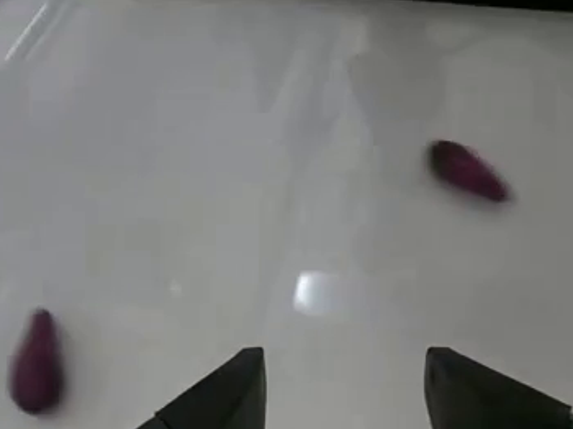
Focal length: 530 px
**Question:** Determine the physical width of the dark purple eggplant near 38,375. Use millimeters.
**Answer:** 24 mm.

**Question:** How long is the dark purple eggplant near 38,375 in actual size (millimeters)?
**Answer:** 55 mm.

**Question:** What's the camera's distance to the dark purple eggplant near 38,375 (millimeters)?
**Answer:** 266 mm.

